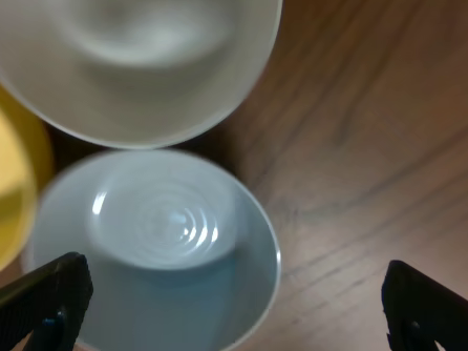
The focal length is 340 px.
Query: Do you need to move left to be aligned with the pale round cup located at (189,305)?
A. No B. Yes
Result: B.
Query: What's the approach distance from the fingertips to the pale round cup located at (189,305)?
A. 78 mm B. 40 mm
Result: A.
